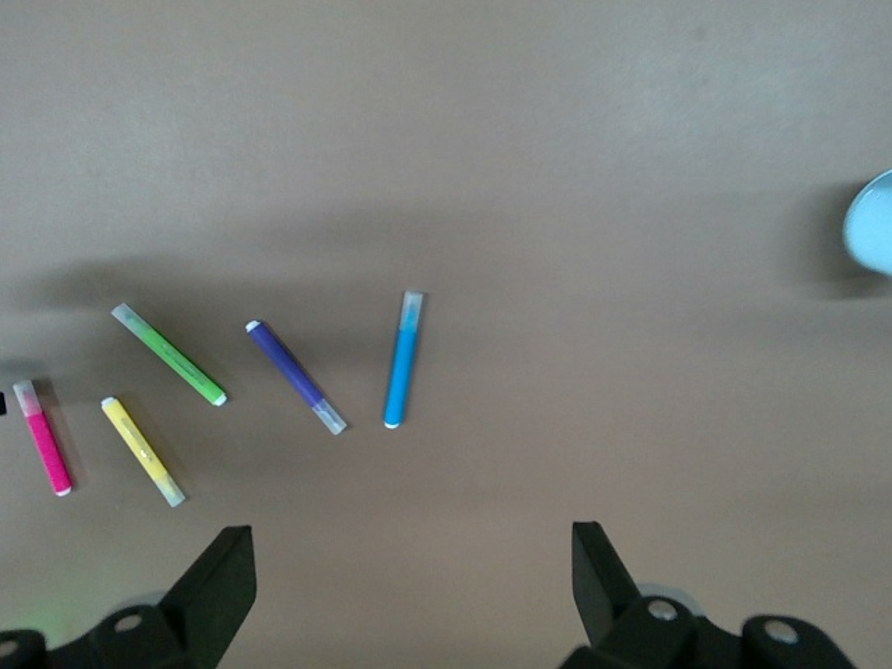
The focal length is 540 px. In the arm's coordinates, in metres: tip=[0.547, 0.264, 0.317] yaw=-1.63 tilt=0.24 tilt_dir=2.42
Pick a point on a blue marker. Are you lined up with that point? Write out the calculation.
Blue marker: pixel (258, 331)
Spot straight below the gripper: (487, 294)
Offset right in the picture ≈ -0.208 m
Offset up in the picture ≈ -0.033 m
Picture right, in the arm's axes = (cos(yaw), sin(yaw)) = (cos(-1.63), sin(-1.63)) = (-0.059, -0.998)
Picture up, in the arm's axes = (-sin(yaw), cos(yaw)) = (0.998, -0.059)
Move = offset right · picture right + offset up · picture up = -0.208 · (-0.059, -0.998) + (-0.033) · (0.998, -0.059) = (-0.021, 0.210) m
New position = tip + move = (0.547, 0.264) + (-0.021, 0.210) = (0.526, 0.474) m
Distance to move = √((-0.021)² + 0.210²) = 0.211 m
Lined up (within 0.02 m)? 0.211 ≥ 0.02, so no
